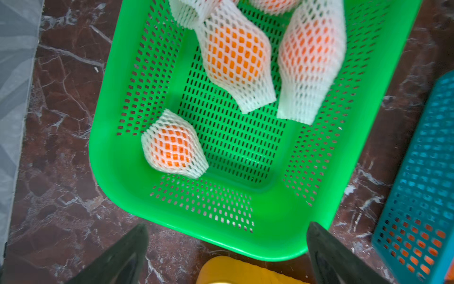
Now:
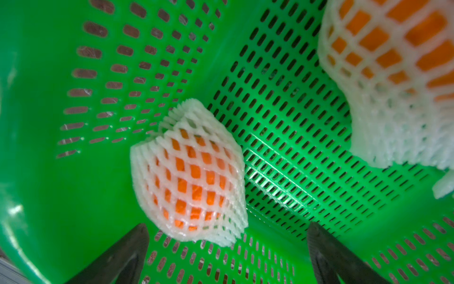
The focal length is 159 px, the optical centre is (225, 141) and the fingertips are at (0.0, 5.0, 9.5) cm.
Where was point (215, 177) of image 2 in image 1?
[175, 139]
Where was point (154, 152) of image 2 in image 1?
[149, 133]
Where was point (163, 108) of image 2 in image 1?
[154, 115]
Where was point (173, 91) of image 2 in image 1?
[157, 107]
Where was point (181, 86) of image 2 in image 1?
[161, 104]
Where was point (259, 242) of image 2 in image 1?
[224, 187]
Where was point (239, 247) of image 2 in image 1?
[211, 189]
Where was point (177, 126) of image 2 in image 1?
[156, 122]
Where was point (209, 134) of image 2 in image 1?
[171, 122]
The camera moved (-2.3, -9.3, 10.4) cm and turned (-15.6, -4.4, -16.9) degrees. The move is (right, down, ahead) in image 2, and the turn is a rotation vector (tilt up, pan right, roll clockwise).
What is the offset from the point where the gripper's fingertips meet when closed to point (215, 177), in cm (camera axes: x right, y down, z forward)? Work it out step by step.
Match in image 1: (175, 139)
Lens distortion: small
With the camera's turn undone = (175, 139) rotated by (15.6, 4.4, 16.9) degrees = (195, 82)
Parallax in y = 82 − 177 = -95 px
Pixels from centre = 82 − 141 = -59 px
Depth = (focal length × move down − pixels from centre × move ahead) ÷ parallax = (159 × (-9.3) − (-59) × 10.4) ÷ (-95) = (-1478.7 − (-613.6)) ÷ (-95) = -865.1 ÷ (-95) = 9.1 cm
Right of the camera ≈ -0.6 cm
Down from the camera ≈ 1.9 cm
From the fingertips = (right, down, depth) − fingertips = (-0.6, 1.9, 9.1) − (0.0, 5.0, 9.5) = (-0.6, -3.1, -0.4) cm
Between the fingers? no
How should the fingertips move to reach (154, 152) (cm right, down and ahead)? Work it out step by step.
Match in image 1: (149, 133)
Lens distortion: small
With the camera's turn undone = (149, 133) rotated by (15.6, 4.4, 16.9) degrees = (171, 68)
Parallax in y = 68 − 152 = -84 px
Pixels from centre = 68 − 141 = -73 px
Depth = (focal length × move down − pixels from centre × move ahead) ÷ parallax = (159 × (-9.3) − (-73) × 10.4) ÷ (-84) = (-1478.7 − (-759.2)) ÷ (-84) = -719.5 ÷ (-84) = 8.6 cm
Right of the camera = (x − centre x) × depth ÷ focal length = (154 − 225) × 8.6 ÷ 159 = -3.8 cm
Down from the camera = (y − centre y) × depth ÷ focal length = (152 − 141) × 8.6 ÷ 159 = 0.6 cm
From the fingertips = (right, down, depth) − fingertips = (-3.8, 0.6, 8.6) − (0.0, 5.0, 9.5) = (-3.8, -4.4, -0.9) cm
Between the fingers? no
